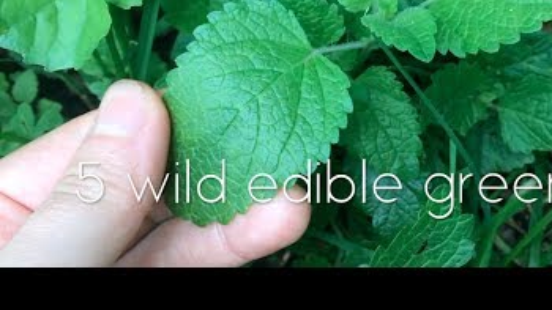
Question: Tell me the distance between the camera and the green leaf located at (251, 104). In mm, please. Return JSON.
Answer: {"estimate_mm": 358}

Question: Tell me the distance between the camera and point (290, 199). In mm, please. Return JSON.
Answer: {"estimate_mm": 376}

Question: Tell me the distance between the camera and point (101, 243). In mm, please. Return JSON.
Answer: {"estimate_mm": 358}

Question: Tell me the distance between the camera and point (112, 161). In mm, please. Return JSON.
Answer: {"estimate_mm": 364}

Question: Tell me the distance between the camera and point (317, 38). In mm, please. Return JSON.
Answer: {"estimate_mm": 376}

Question: Distance of point (317, 38) relative to the green leaf located at (251, 104), in mm? Return JSON.
Answer: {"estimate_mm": 30}

Question: Distance of point (112, 161) relative to point (101, 243), in mm? Return JSON.
Answer: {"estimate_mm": 21}

